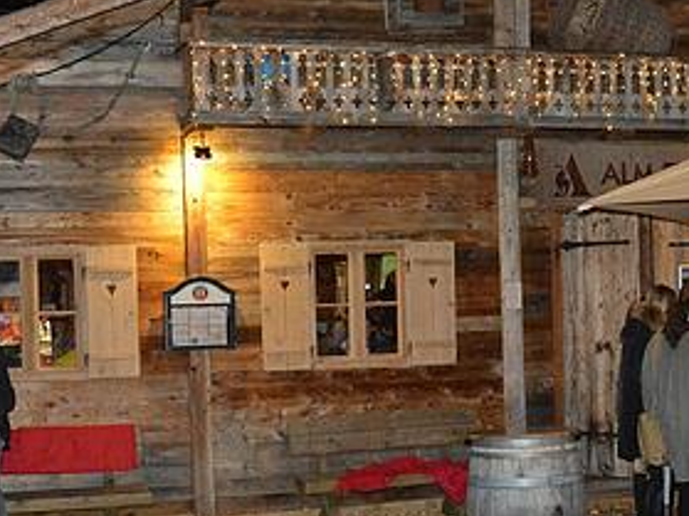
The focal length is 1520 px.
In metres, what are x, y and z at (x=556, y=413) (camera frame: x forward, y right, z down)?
(13.82, 1.95, 1.43)

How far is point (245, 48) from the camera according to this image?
12.2m

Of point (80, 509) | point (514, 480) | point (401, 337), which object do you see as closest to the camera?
point (514, 480)

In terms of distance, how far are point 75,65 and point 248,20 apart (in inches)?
62.3

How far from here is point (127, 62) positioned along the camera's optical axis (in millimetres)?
12733

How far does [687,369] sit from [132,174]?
5.62 metres

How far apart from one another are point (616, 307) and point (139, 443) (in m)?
4.54

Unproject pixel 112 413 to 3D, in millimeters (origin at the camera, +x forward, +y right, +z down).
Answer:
(12604, -1917, 1289)

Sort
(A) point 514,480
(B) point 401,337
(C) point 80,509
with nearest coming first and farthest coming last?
1. (A) point 514,480
2. (C) point 80,509
3. (B) point 401,337

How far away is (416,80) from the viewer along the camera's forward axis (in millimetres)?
12710

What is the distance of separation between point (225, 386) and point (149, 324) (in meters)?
0.84

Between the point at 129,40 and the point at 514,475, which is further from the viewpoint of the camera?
the point at 129,40

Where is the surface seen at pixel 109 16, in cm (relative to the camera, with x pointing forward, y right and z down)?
(1256, -191, -197)

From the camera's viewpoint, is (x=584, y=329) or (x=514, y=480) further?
(x=584, y=329)

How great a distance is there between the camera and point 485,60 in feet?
42.8

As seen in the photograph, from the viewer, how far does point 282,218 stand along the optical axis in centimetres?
1303

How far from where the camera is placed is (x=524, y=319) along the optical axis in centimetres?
1386

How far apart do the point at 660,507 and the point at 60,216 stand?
563cm

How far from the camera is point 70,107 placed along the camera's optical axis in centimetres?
1259

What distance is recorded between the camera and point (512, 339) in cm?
1300

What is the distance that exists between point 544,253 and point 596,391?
135 cm

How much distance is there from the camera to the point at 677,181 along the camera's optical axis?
348 inches

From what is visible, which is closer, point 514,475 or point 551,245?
point 514,475
